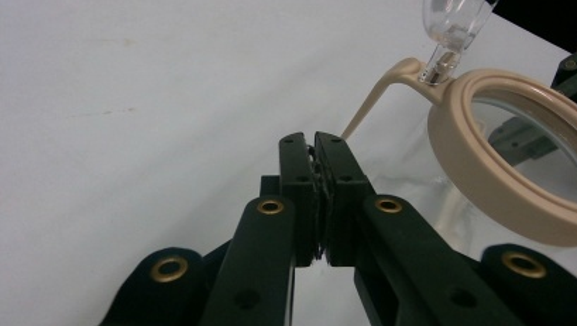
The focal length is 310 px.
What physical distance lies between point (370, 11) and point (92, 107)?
30.9cm

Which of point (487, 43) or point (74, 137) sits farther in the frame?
point (487, 43)

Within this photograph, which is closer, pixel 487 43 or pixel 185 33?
pixel 185 33

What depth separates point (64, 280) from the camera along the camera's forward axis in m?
0.136

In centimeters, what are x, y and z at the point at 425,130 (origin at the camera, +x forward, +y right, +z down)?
(25.4, 11.4, -2.7)

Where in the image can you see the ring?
[507, 154]

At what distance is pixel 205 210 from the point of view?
17.1cm

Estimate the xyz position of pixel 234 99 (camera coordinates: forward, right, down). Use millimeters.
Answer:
(225, -39, -47)

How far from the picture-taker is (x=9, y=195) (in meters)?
0.152

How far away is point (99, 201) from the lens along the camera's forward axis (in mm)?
161

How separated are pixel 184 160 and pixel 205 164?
0.042 feet

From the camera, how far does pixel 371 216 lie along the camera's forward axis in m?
0.069

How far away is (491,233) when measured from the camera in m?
0.207

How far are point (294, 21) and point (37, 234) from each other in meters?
0.269

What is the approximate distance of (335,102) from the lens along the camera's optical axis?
0.248 meters

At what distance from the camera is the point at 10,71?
0.195m

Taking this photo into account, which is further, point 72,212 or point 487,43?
point 487,43

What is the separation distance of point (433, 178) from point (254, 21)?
211 mm

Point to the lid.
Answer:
[457, 16]
